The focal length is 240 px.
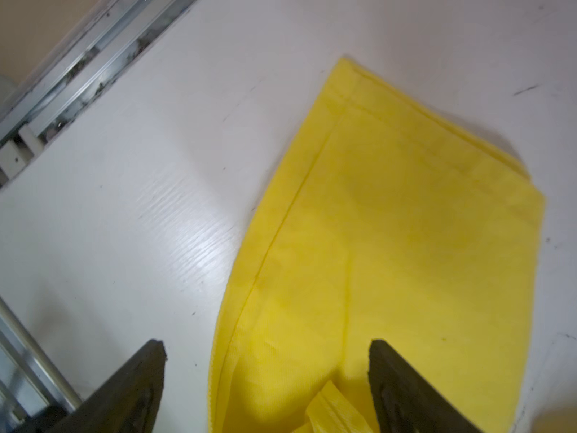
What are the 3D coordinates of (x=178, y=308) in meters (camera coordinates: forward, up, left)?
(0.163, -0.060, 0.077)

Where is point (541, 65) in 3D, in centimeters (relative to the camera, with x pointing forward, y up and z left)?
(14.2, 7.5, -13.4)

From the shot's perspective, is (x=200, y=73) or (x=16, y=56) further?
(x=16, y=56)

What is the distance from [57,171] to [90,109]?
0.046 m

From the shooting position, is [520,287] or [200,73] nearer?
[200,73]

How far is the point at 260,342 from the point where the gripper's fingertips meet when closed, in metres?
0.076

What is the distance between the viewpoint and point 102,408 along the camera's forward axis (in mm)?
58

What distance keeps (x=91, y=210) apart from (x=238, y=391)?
0.507ft

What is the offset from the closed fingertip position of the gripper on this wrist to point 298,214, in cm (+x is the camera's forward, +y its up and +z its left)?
(5.3, 5.2, -1.5)

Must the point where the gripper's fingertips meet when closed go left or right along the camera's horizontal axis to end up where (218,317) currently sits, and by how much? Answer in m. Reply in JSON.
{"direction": "left", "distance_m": 0.039}

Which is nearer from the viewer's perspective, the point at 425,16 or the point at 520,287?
the point at 425,16

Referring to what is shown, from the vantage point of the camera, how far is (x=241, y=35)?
13.7cm

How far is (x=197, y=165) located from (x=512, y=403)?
9.86 inches

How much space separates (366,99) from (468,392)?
0.613 feet

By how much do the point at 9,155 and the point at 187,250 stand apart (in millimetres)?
158

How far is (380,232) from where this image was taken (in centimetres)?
15.2

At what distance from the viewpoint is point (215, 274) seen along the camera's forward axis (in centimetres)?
15.9

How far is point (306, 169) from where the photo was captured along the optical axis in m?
0.144

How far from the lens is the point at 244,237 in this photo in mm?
152

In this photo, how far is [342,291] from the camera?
157 millimetres

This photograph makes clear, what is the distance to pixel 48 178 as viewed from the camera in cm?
14.9

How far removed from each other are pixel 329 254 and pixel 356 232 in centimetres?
2.1

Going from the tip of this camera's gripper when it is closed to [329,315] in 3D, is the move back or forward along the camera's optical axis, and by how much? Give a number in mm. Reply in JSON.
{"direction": "forward", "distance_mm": 66}

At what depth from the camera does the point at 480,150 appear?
148mm

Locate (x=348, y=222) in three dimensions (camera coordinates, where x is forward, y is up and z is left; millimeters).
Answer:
(149, -3, -35)
